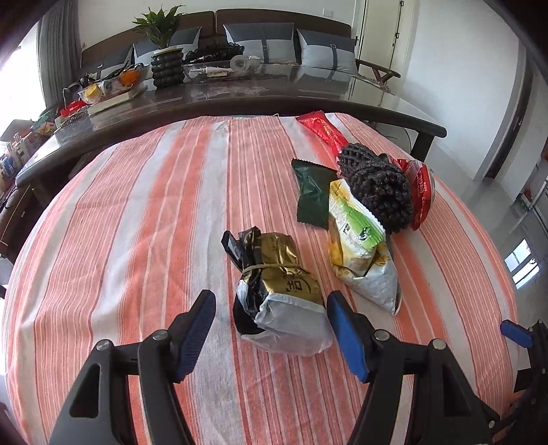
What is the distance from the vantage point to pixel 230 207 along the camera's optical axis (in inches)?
7.04

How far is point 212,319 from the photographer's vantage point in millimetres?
107

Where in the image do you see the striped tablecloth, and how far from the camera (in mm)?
(153, 212), 171 mm

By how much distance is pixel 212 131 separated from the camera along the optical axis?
269 mm

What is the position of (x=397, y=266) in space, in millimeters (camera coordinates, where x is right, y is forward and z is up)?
(107, 151, -25)

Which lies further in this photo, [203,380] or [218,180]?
[218,180]

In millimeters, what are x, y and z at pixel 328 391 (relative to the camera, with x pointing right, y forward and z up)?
(34, 95, -90)

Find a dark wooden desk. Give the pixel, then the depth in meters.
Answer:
(239,92), 0.346 meters

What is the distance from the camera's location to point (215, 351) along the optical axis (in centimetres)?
10.7

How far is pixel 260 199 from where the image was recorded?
186mm

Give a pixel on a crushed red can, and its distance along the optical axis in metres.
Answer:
(422, 191), 0.146 metres

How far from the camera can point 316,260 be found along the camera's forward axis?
0.496 feet

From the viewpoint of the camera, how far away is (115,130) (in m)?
0.28

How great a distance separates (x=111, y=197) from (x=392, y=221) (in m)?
0.26

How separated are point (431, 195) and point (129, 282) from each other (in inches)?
10.07

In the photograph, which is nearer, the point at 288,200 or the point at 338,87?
the point at 288,200

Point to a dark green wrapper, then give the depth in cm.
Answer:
(311,195), 17.8 cm

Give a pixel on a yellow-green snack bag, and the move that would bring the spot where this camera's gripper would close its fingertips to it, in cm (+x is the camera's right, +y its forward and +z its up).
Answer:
(356, 246), offset (5.0, -1.6, 2.9)

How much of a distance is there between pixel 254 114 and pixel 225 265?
1.001 feet

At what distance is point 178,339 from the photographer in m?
0.07

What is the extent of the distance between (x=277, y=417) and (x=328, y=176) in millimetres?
199

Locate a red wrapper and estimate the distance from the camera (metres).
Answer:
[321, 128], 0.242 metres
